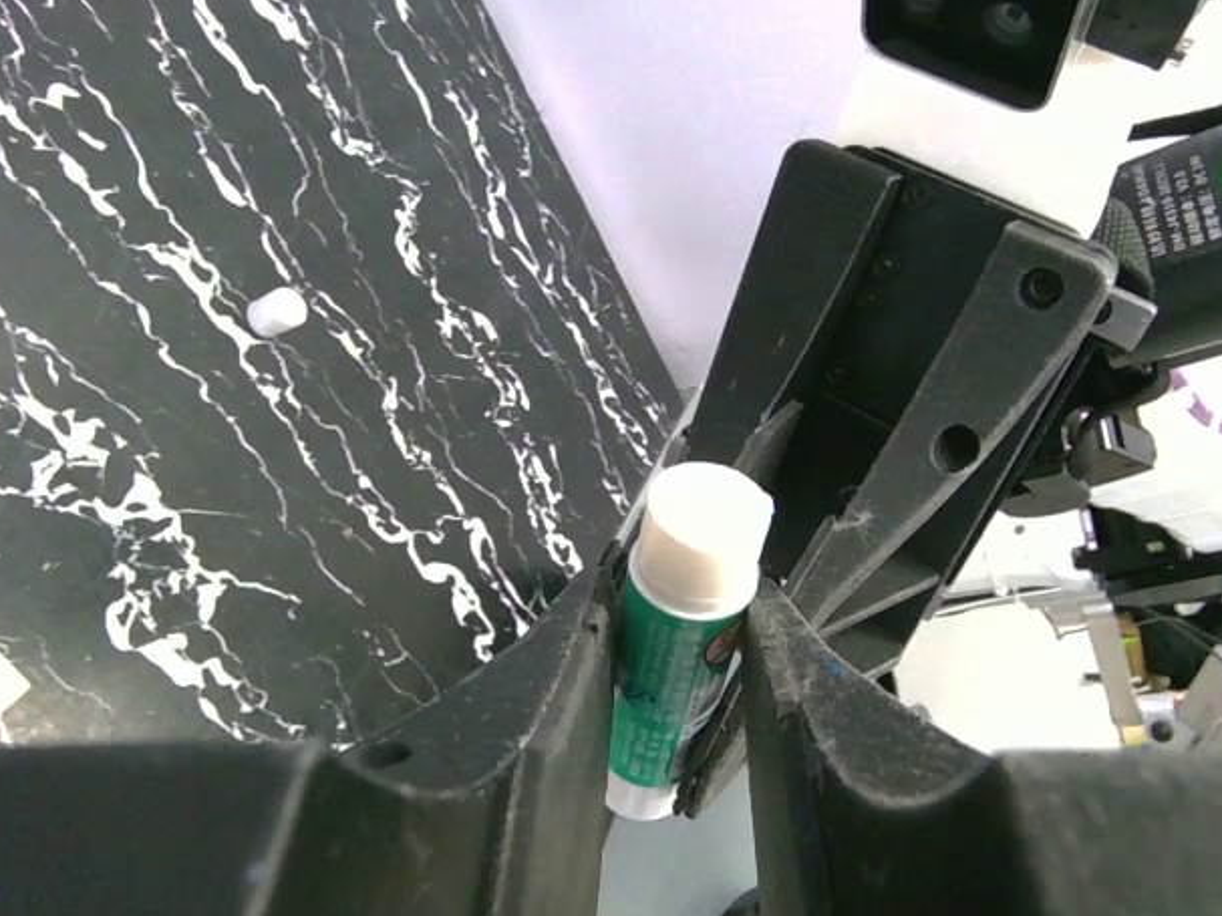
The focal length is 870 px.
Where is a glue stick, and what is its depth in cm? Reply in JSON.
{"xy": [691, 582], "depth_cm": 11.8}
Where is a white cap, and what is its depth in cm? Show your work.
Pixel: (709, 506)
Edge pixels: (684, 612), (719, 465)
Apparent span = √((719 - 684)² + (612 - 465)²) = 151 px
Real span ≈ 2.1 cm
Depth = focal length · real span / apparent span = 870 · 2.1 / 151 = 12.1 cm
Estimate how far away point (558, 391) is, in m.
0.67
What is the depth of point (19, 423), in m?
0.33
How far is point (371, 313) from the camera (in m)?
0.51
